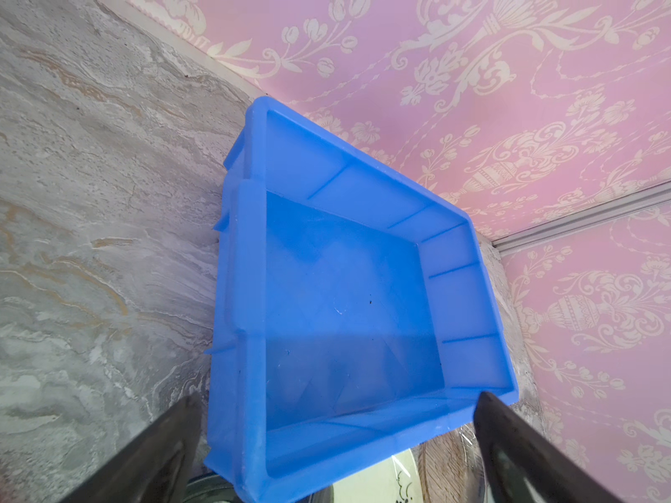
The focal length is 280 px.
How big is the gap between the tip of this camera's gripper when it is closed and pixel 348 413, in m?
0.216

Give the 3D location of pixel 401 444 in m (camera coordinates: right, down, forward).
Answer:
(0.047, 0.127, 0.201)

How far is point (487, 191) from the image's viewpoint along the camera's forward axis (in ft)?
2.003

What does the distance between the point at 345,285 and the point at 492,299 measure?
209 mm

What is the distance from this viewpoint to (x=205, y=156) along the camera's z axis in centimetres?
27.8

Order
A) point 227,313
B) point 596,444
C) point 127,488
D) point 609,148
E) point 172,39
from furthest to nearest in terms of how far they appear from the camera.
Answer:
point 596,444 → point 609,148 → point 172,39 → point 227,313 → point 127,488

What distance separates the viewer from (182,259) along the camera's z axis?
234 millimetres

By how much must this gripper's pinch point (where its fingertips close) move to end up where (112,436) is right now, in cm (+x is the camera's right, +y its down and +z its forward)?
(-13.8, 5.7, 8.0)

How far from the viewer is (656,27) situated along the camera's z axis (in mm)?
326

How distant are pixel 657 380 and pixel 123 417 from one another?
889 mm

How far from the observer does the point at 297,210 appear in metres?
0.326

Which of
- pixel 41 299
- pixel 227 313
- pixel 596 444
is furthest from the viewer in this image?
pixel 596 444

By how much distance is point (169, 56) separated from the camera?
0.937ft

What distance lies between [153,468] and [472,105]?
0.493 meters

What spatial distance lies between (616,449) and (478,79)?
75.5 cm

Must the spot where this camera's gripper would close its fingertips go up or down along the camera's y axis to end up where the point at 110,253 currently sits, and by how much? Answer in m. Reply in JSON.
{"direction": "up", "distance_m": 0.048}

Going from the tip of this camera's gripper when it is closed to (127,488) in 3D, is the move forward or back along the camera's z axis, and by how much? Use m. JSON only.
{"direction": "back", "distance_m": 0.031}

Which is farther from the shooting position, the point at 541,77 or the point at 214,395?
the point at 541,77

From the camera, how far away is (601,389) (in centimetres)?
62.4

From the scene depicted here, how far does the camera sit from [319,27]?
1.044ft

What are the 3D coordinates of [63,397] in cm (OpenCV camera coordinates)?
(-15.9, 8.0, 16.8)

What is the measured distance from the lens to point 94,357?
0.594 ft

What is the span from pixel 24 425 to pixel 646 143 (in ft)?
2.755

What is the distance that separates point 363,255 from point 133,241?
0.252 metres

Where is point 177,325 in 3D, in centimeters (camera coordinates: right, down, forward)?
(-12.0, 5.3, 21.7)

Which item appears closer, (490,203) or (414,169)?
(414,169)

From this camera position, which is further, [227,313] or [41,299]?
[41,299]
